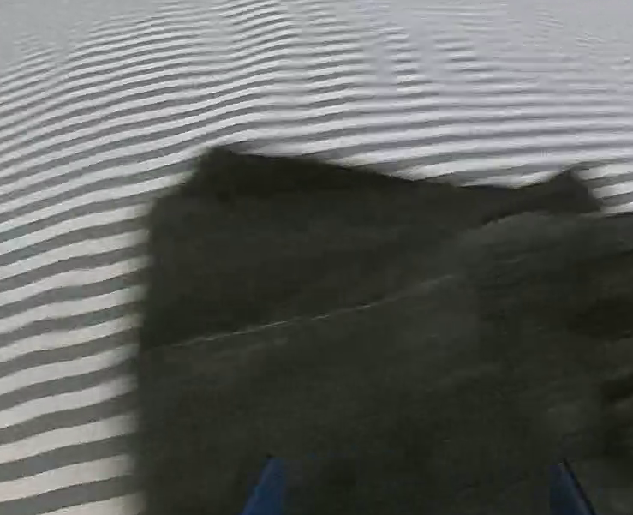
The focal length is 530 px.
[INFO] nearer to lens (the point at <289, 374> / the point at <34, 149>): the point at <289, 374>
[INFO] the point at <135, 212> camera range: 28.5 centimetres
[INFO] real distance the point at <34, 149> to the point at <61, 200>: 6.9 centimetres
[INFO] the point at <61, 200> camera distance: 29.5 centimetres
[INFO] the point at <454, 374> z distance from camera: 21.4 centimetres
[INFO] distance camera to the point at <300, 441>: 19.8 centimetres
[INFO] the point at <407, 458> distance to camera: 19.1 centimetres
